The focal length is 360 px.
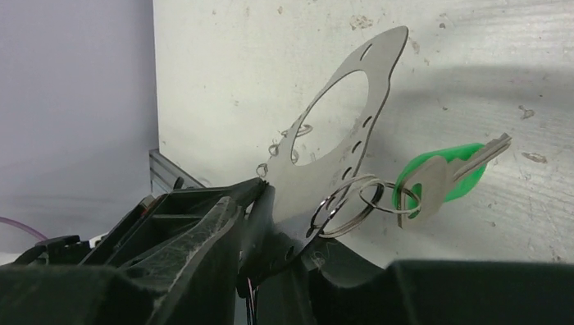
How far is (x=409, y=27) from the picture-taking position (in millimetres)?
239

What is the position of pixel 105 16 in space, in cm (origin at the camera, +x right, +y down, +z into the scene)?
(-31.5, -25.4, 59.4)

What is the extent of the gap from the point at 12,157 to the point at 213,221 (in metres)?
0.627

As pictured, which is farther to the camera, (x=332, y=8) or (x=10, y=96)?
(x=10, y=96)

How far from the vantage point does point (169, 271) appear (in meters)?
0.072

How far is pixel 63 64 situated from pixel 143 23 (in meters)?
0.157

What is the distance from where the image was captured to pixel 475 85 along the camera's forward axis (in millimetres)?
212

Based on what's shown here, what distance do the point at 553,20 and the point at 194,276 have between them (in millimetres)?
205

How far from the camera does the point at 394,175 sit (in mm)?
266

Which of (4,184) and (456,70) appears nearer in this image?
(456,70)

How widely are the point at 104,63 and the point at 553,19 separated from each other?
0.639m

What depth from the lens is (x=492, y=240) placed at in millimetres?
218

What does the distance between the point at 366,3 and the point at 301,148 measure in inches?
5.47

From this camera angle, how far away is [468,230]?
0.228 metres

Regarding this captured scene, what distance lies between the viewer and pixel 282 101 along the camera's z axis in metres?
0.357

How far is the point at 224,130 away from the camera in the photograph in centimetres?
46.3

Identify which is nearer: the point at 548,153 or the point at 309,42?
the point at 548,153

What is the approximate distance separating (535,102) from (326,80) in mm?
154

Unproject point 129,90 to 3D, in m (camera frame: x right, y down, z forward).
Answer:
(-0.297, -0.136, 0.654)

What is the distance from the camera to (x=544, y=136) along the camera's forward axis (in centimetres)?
19.0

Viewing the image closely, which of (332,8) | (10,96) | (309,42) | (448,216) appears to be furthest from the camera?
(10,96)

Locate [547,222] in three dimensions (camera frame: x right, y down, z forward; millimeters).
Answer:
(137, 31, 195)

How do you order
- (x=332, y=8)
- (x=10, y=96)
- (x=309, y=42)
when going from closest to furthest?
(x=332, y=8), (x=309, y=42), (x=10, y=96)
